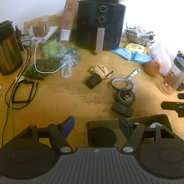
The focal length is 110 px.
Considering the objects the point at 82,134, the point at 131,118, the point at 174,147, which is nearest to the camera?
the point at 174,147

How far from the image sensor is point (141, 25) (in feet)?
2.189

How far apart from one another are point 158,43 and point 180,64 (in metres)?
0.228

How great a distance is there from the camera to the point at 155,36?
674 millimetres

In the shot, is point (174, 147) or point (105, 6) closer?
point (174, 147)

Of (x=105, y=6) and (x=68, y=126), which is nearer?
(x=68, y=126)

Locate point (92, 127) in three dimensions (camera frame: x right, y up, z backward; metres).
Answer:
(0.000, -0.086, -0.247)

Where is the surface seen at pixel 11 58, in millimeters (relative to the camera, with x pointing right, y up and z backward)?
(-404, 170, -393)

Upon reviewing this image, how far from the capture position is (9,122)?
271mm

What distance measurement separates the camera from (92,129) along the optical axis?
256mm

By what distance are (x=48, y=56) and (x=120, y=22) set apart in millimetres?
397

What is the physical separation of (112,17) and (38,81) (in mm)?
437

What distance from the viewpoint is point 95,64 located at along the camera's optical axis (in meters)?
0.476

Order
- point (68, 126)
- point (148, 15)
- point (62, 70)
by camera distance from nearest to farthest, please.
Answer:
point (68, 126), point (62, 70), point (148, 15)

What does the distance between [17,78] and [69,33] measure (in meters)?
0.319

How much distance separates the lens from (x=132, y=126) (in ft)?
0.323

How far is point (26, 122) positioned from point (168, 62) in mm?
645

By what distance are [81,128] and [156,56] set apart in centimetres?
52.7

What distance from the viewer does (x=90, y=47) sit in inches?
21.60

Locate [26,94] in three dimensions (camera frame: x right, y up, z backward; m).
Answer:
(-0.252, -0.008, -0.347)

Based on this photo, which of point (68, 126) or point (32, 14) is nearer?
point (68, 126)

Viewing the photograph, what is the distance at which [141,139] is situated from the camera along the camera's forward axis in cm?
7.0

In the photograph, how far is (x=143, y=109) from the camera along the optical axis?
1.124 ft
